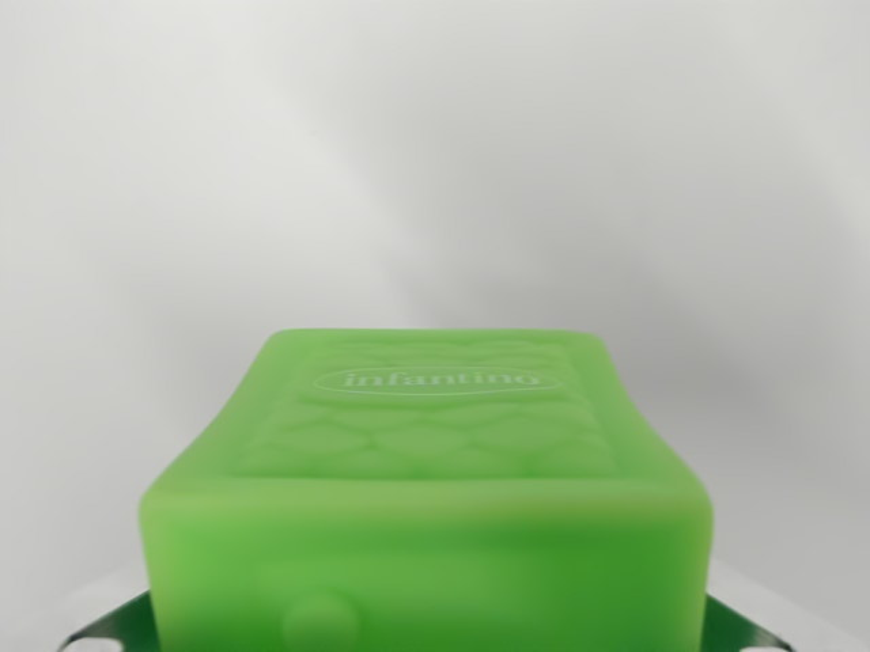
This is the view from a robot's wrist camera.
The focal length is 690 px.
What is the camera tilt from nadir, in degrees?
16 degrees
